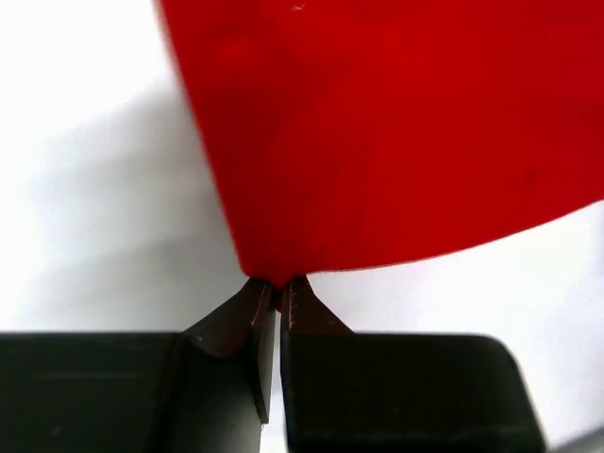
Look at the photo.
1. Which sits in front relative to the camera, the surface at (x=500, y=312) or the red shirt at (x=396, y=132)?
red shirt at (x=396, y=132)
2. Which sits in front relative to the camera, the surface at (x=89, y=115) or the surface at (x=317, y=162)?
surface at (x=89, y=115)
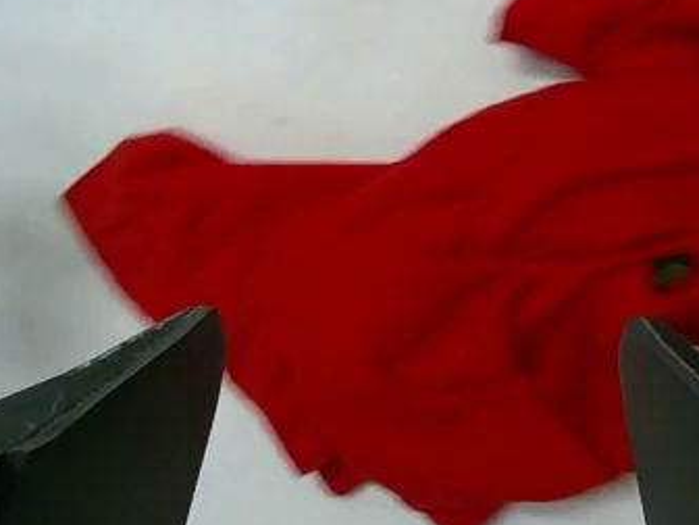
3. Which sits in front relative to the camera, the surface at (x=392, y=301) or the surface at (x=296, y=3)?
surface at (x=392, y=301)
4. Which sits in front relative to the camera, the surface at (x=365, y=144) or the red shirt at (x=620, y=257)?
red shirt at (x=620, y=257)
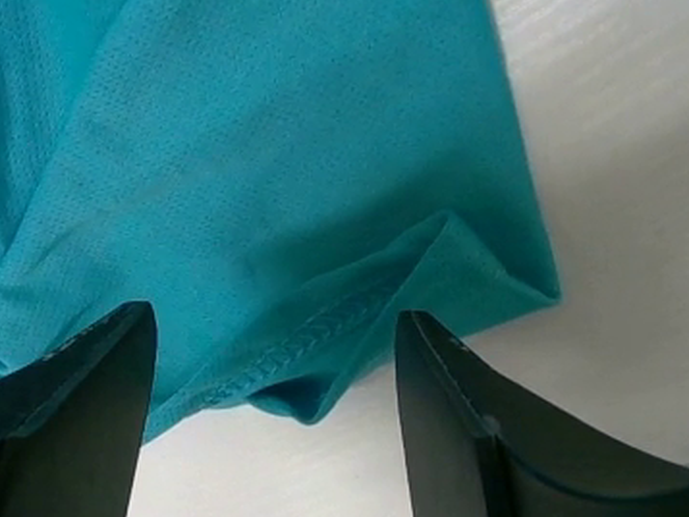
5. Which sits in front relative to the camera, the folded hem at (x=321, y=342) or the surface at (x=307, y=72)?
surface at (x=307, y=72)
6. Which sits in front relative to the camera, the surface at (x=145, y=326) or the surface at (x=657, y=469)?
surface at (x=657, y=469)
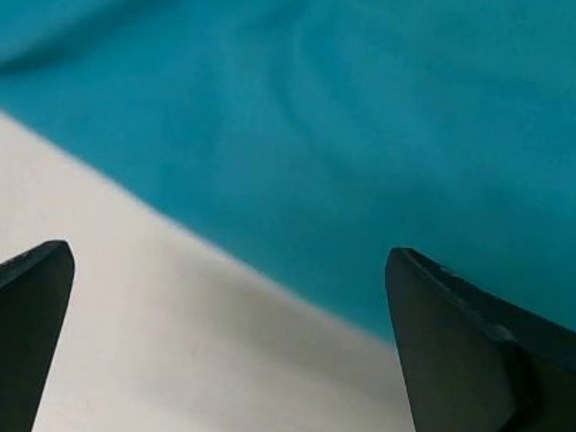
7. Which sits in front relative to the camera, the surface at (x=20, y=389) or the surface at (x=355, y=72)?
surface at (x=20, y=389)
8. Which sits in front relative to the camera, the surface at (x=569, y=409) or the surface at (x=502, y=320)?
surface at (x=569, y=409)
